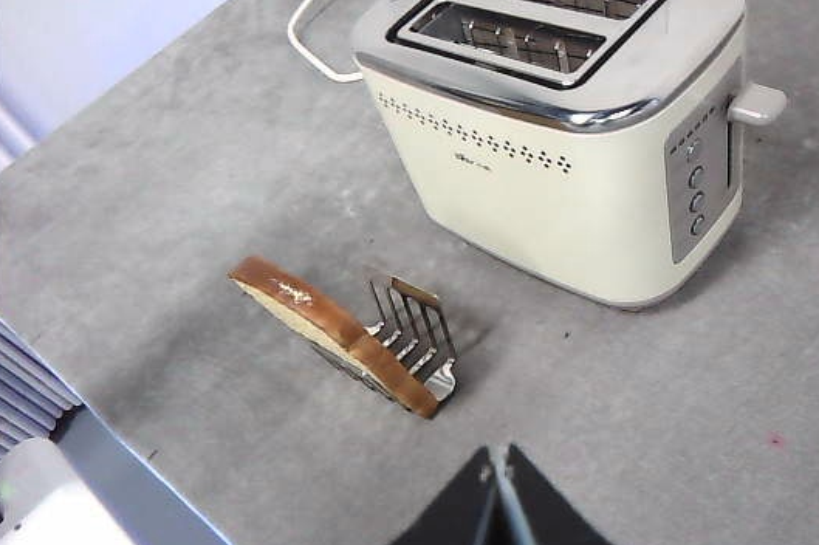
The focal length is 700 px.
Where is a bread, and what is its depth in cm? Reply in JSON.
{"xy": [298, 304], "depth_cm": 37.5}
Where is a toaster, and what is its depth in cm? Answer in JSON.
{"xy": [567, 106], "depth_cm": 36.9}
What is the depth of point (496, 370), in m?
0.499
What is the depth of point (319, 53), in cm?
81.7
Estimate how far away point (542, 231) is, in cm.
46.4
